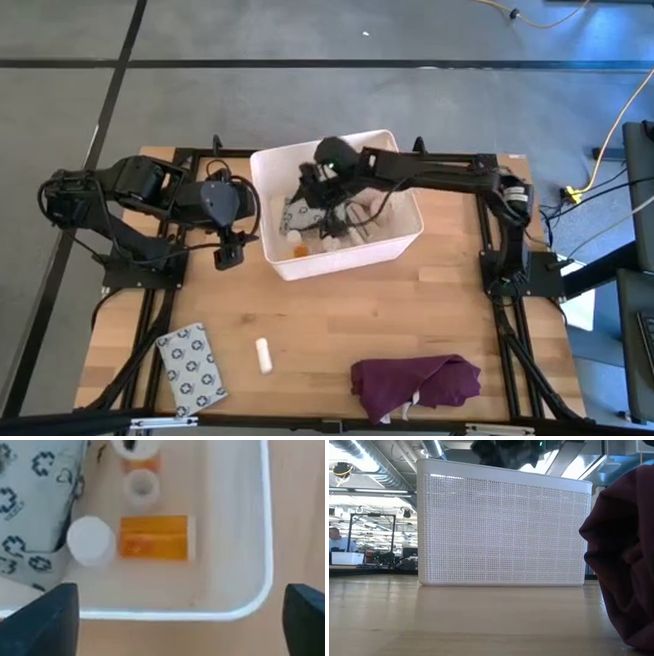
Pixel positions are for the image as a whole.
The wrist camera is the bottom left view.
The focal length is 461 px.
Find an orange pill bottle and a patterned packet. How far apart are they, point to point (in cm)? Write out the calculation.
Orange pill bottle: at (152, 540), depth ~ 42.1 cm
Patterned packet: at (14, 494), depth ~ 43.2 cm
Gap across the image ~ 13.5 cm
Depth gap = 43.2 - 42.1 = 1.1 cm
Total distance = sqrt(gap across the image**2 + depth gap**2) = sqrt(13.5**2 + 1.1**2) = 13.5 cm
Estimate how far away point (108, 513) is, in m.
0.462
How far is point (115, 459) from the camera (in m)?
0.475
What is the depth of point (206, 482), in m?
0.461
